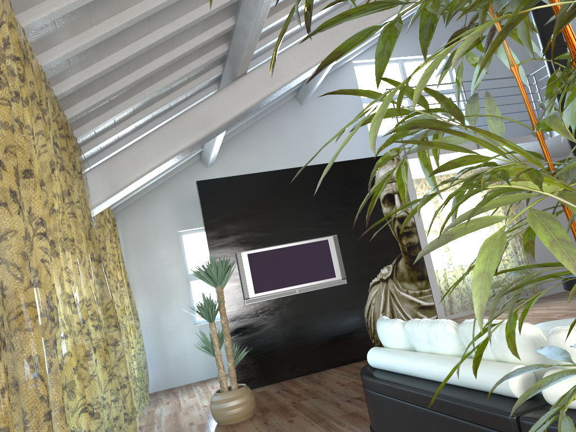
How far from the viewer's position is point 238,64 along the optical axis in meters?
4.67

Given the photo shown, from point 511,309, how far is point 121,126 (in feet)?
14.7

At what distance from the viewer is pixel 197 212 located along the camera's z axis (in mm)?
7830

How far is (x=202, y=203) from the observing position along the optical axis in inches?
244

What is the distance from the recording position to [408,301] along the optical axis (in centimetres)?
661

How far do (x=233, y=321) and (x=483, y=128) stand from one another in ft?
20.6

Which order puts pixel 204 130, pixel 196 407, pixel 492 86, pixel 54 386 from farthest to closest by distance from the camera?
pixel 492 86 → pixel 54 386 → pixel 196 407 → pixel 204 130

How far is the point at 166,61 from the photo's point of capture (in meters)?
4.03

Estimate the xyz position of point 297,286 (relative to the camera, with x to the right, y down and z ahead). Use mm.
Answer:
(116, 875, 6231)

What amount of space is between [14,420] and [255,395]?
17.3ft

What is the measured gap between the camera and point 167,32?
362 centimetres

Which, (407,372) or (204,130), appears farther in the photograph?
(204,130)

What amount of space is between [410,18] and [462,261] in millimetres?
7053

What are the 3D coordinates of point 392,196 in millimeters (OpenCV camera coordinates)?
(1431, -266, 6839)

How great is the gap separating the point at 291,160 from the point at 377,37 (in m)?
2.91

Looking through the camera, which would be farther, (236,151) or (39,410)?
(39,410)

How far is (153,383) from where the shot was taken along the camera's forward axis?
7.22 m

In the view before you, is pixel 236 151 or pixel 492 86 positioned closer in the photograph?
pixel 236 151

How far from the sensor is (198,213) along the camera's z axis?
7833 millimetres

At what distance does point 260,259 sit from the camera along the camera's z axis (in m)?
6.18

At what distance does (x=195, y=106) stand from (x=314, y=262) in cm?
260

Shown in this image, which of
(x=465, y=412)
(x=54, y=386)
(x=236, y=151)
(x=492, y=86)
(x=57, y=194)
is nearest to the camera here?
(x=465, y=412)

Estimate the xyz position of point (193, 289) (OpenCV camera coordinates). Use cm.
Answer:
(-147, 114, 772)
